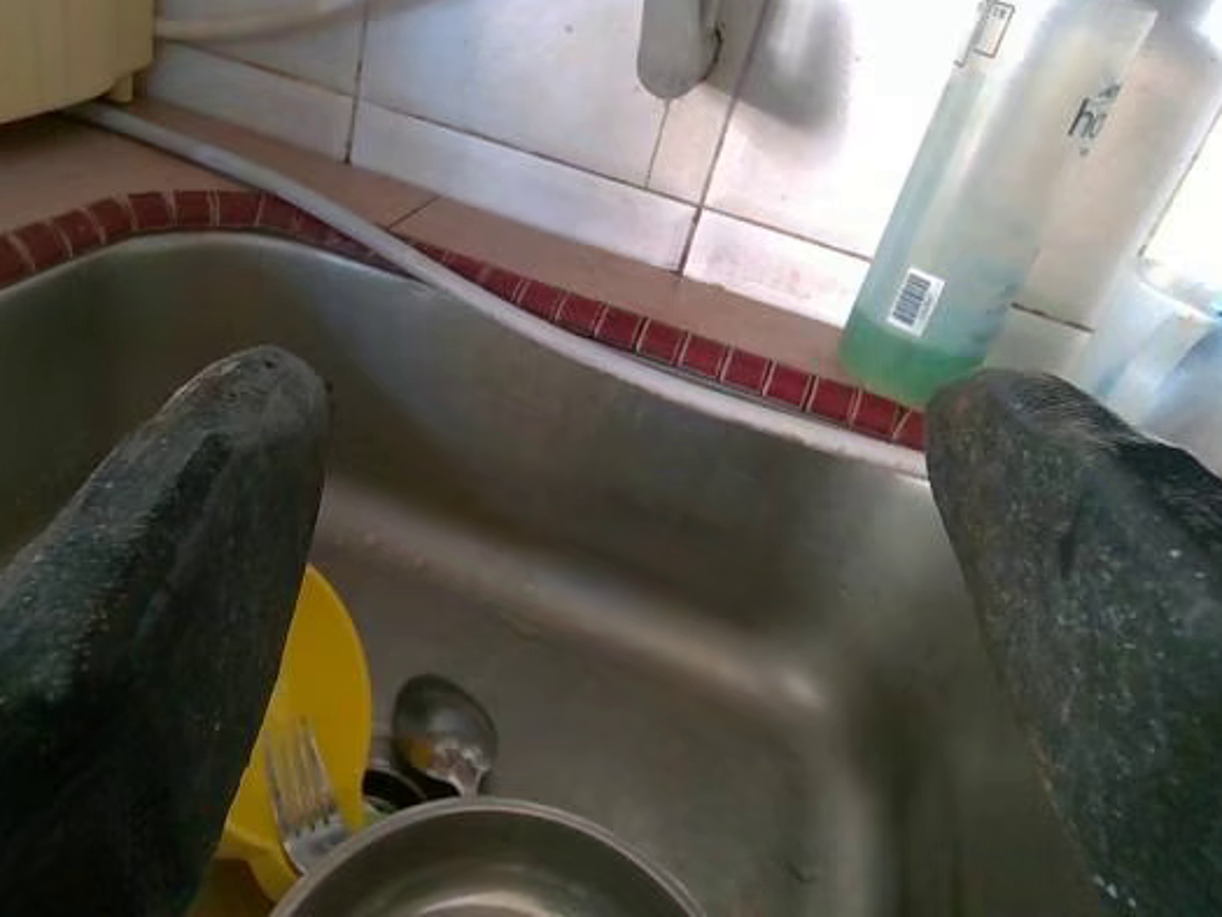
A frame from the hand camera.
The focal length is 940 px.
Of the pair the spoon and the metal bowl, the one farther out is the spoon.
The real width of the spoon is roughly 5 cm.
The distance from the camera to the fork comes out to 32 cm.
